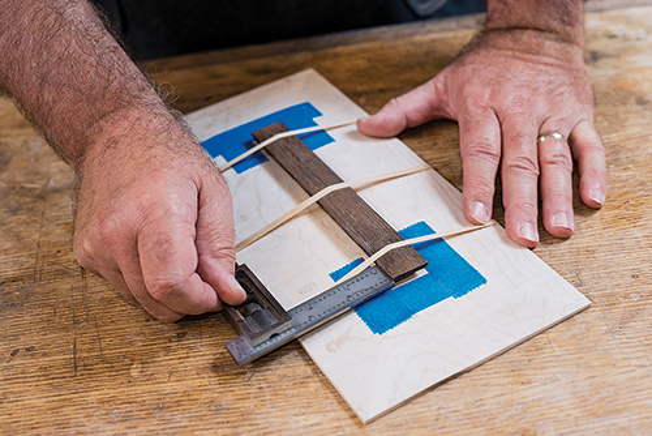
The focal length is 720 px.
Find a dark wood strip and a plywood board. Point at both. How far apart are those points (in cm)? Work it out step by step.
Dark wood strip: pixel (342, 202), depth ≈ 43.9 cm
Plywood board: pixel (314, 251), depth ≈ 42.0 cm
Difference across the image ≈ 3.3 cm
Depth difference = 43.9 - 42.0 = 1.9 cm
Straight-line distance = √(difference across the image² + depth difference²) = √(3.3² + 1.9²) = 3.8 cm
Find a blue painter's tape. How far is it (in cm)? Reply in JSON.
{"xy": [421, 287], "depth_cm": 39.3}
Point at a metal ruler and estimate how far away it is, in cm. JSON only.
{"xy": [316, 312], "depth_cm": 37.8}
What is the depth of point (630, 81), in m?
0.522
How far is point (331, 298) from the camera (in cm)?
38.5
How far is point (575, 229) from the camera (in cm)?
42.1
